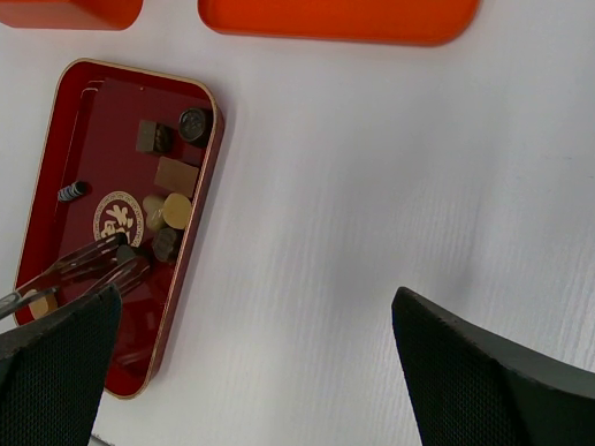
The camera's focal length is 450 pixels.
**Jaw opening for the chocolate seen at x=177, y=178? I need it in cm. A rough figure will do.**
2 centimeters

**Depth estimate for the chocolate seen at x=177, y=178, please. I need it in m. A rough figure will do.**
0.31 meters

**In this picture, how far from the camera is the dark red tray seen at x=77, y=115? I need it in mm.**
379 millimeters

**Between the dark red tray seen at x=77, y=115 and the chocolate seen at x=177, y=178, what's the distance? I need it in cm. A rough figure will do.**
13 centimeters

